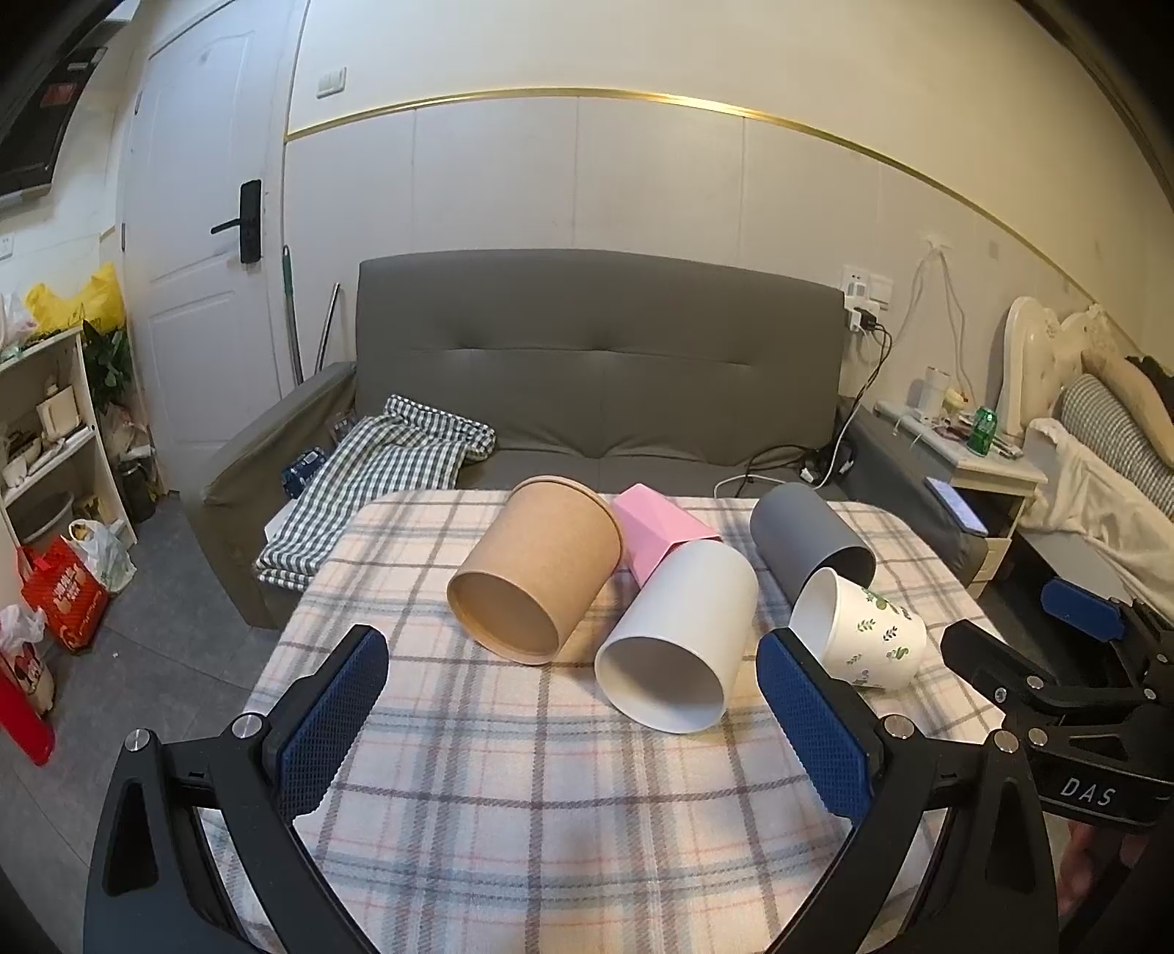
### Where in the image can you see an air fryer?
no air fryer in this image

### Does the photo show a pink cup? Write 1 for yes and 0 for no.
1

### Find the plaid table. Give the pixel, then the depth in m.
(514,792), 0.186 m

### Point to a grey cup, then give the depth in m.
(807,539), 0.285 m

